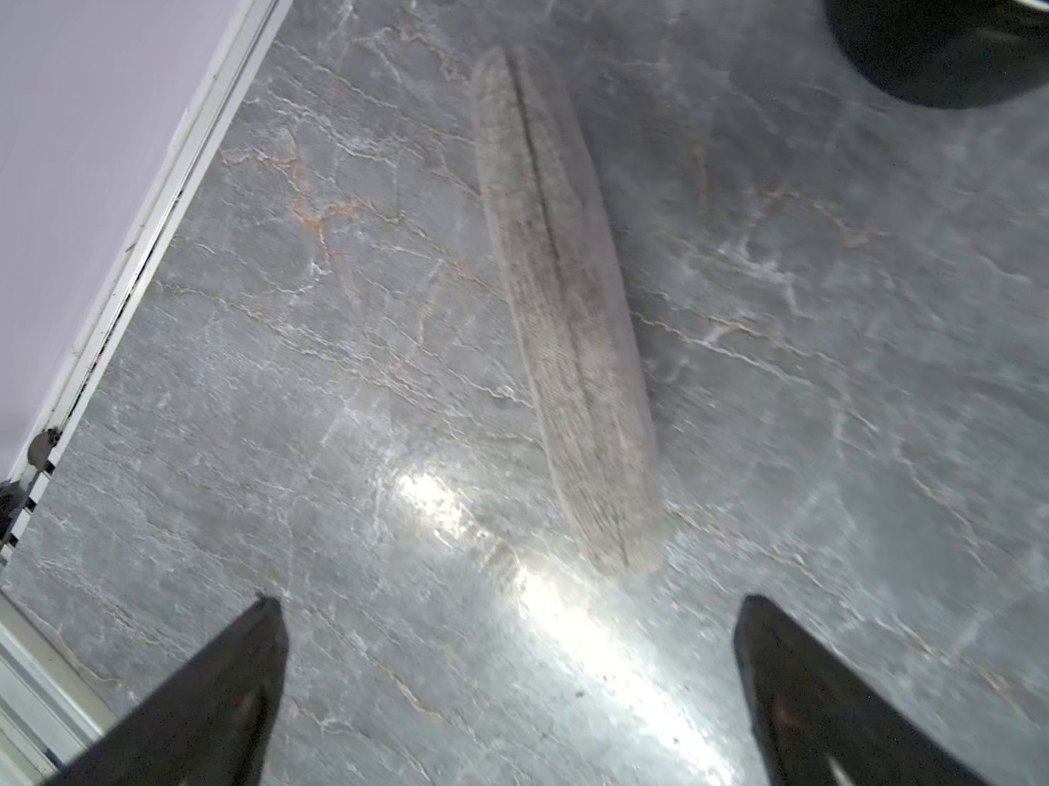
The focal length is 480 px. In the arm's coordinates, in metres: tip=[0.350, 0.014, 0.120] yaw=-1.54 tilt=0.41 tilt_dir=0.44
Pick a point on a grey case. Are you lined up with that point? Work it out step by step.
Grey case: pixel (563, 303)
Going straight down, the gripper lands at: (541, 456)
Offset right in the image ≈ 0.011 m
Offset up in the image ≈ 0.061 m
Image right, in the arm's axes = (cos(yaw), sin(yaw)) = (cos(-1.54), sin(-1.54)) = (0.031, -1.000)
Image up, in the arm's axes = (-sin(yaw), cos(yaw)) = (1.000, 0.031)
Move = offset right × image right + offset up × image up = 0.011 × (0.031, -1.000) + 0.061 × (1.000, 0.031) = (0.061, -0.009) m
New position = tip + move = (0.350, 0.014) + (0.061, -0.009) = (0.411, 0.005) m
Length of the move = √(0.061² + (-0.009)²) = 0.062 m
Lined up (within 0.02 m)? 0.062 ≥ 0.02, so no
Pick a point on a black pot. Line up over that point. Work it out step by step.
Black pot: pixel (990, 15)
Going straight down, the gripper lands at: (541, 456)
Offset right in the image ≈ 0.115 m
Offset up in the image ≈ 0.128 m
Image right, in the arm's axes = (cos(yaw), sin(yaw)) = (cos(-1.54), sin(-1.54)) = (0.031, -1.000)
Image up, in the arm's axes = (-sin(yaw), cos(yaw)) = (1.000, 0.031)
Move = offset right × image right + offset up × image up = 0.115 × (0.031, -1.000) + 0.128 × (1.000, 0.031) = (0.132, -0.111) m
New position = tip + move = (0.350, 0.014) + (0.132, -0.111) = (0.482, -0.097) m
Length of the move = √(0.132² + (-0.111)²) = 0.172 m
Lined up to begin with (within 0.02 m)? 0.172 ≥ 0.02, so no
